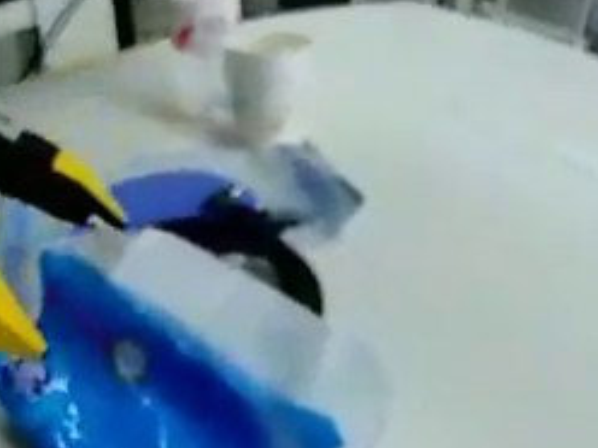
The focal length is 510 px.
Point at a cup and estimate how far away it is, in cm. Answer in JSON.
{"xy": [264, 71], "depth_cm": 33.4}
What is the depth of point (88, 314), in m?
0.18
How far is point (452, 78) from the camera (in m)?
0.54
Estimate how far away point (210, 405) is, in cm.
16.6
